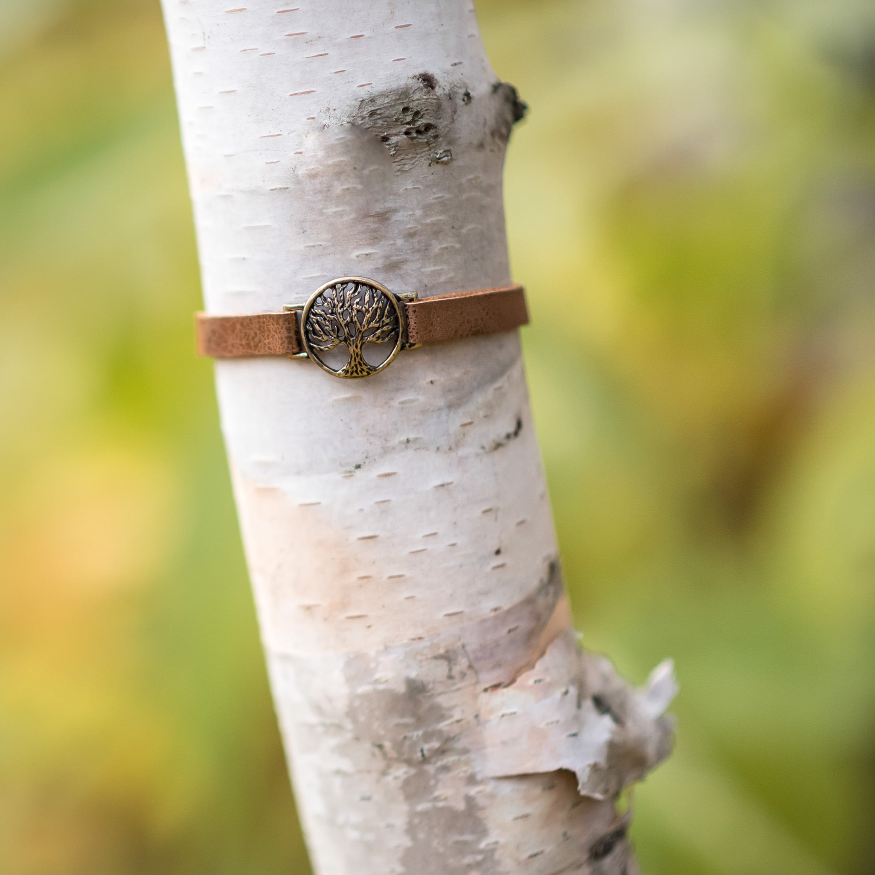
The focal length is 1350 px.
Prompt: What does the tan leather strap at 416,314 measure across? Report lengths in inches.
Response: 0.3 inches.

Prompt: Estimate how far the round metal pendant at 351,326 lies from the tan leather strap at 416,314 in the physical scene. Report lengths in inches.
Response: 0.5 inches.

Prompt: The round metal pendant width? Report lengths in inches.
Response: 0.7 inches.

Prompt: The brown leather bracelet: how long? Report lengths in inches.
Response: 2.4 inches.

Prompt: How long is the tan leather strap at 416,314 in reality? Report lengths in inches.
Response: 2.4 inches.

